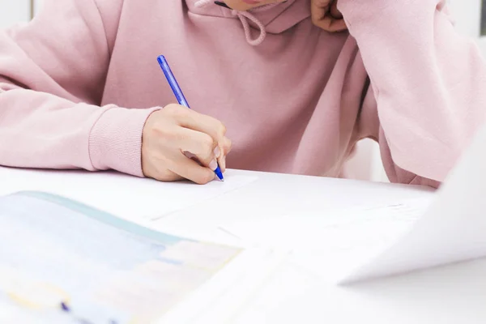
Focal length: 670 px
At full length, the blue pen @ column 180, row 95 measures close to 13.8 cm.
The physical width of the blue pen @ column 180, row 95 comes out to 0.8 cm.
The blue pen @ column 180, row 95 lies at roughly 65.6 cm from the camera.
